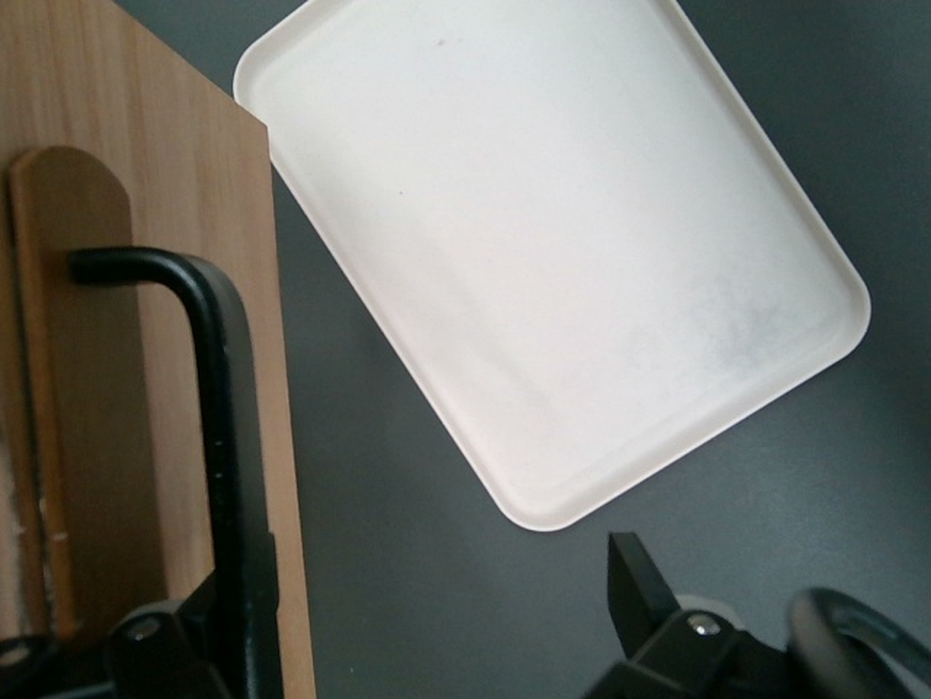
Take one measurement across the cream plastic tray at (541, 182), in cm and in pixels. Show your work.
Physical size ≈ 26.9 cm
Edge pixels: (373, 312), (726, 79)
Apparent size = √((726 − 373)² + (312 − 79)²) = 423 px
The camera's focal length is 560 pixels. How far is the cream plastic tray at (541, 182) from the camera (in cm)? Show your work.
Depth = focal length × physical size / apparent size = 560 × 26.9 / 423 = 35.6 cm
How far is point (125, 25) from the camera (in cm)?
15.5
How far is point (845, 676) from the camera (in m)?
0.08
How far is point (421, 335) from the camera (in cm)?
37.8
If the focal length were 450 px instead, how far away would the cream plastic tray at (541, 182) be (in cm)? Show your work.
Depth = focal length × physical size / apparent size = 450 × 26.9 / 423 = 28.6 cm
